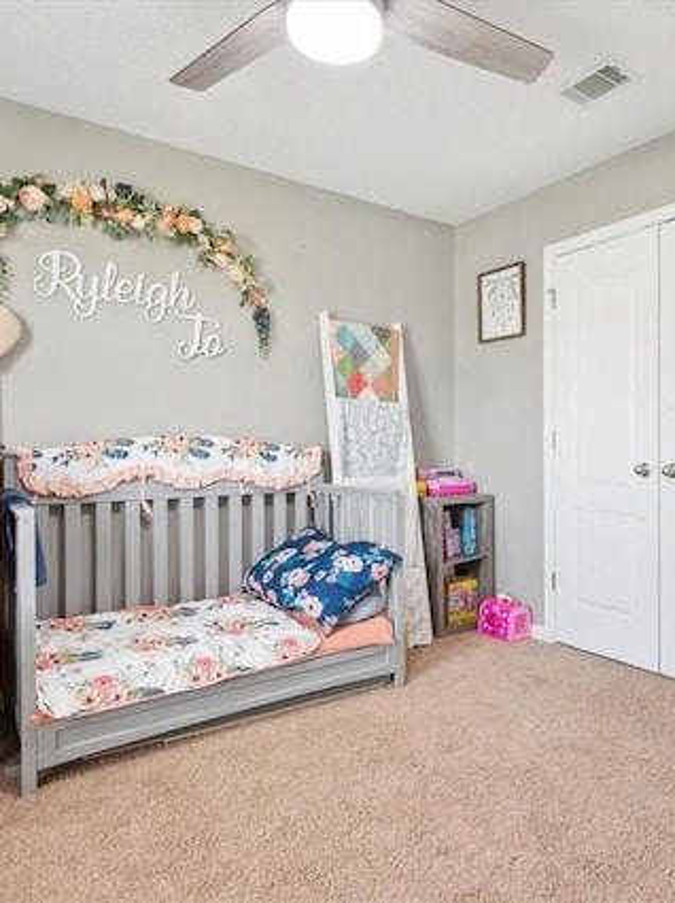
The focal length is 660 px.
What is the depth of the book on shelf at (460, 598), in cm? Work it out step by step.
Edges: (462, 575), (462, 625)
Actual size: about 28.4 cm
Size in the image = 625 - 575 = 50 px
Depth = focal length * actual size / size in the image = 660 * 28.4 / 50 = 374.9 cm
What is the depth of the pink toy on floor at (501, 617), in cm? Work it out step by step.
Edges: (476, 618), (532, 618)
Actual size: about 30.3 cm
Size in the image = 532 - 476 = 56 px
Depth = focal length * actual size / size in the image = 660 * 30.3 / 56 = 357.1 cm
